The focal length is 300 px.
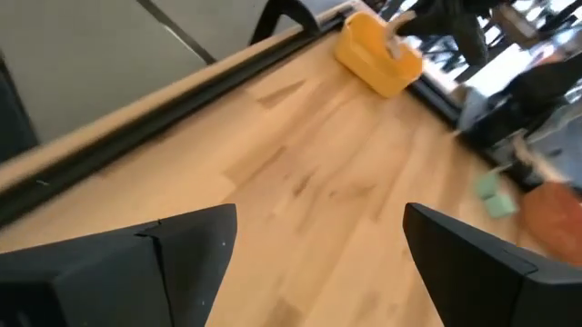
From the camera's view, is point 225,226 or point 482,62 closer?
point 225,226

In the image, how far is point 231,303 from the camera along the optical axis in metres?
0.25

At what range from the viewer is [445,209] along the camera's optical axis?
0.44 meters

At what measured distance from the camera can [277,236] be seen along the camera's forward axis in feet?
0.99

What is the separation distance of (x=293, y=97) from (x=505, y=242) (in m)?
0.37

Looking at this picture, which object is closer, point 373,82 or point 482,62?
point 482,62

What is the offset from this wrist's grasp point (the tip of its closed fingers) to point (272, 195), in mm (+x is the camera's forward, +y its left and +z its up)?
(214, 34, -13)

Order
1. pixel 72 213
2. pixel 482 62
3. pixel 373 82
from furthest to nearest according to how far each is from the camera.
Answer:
pixel 373 82, pixel 482 62, pixel 72 213

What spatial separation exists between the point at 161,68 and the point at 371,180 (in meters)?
1.31

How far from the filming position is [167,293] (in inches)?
2.40

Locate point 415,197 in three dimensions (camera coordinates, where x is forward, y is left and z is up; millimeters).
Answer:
(425, -175, -45)

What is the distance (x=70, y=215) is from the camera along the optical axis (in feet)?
0.76

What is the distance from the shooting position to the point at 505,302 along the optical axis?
6.2 cm

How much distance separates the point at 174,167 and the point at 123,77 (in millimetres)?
1214

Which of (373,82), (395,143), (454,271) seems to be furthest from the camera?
(373,82)

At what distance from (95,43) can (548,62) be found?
157.8 centimetres

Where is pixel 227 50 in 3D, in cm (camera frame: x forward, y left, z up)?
(164.7, 37.2, 65.2)

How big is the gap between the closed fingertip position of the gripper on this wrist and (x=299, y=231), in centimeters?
21.3

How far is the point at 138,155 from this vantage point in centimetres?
28.1

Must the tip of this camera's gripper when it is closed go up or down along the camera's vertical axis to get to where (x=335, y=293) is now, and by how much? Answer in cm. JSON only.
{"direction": "down", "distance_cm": 11.0}

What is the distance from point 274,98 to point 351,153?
132mm

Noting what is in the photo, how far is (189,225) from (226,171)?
0.24 metres

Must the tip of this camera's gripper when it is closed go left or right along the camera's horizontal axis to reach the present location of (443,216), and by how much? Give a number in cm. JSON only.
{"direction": "right", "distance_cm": 3.6}

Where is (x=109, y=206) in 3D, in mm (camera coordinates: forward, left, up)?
(248, 157, -34)

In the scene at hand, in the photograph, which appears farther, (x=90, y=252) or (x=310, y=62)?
(x=310, y=62)

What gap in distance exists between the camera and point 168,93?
0.32 metres

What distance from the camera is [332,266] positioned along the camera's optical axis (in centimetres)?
31.2
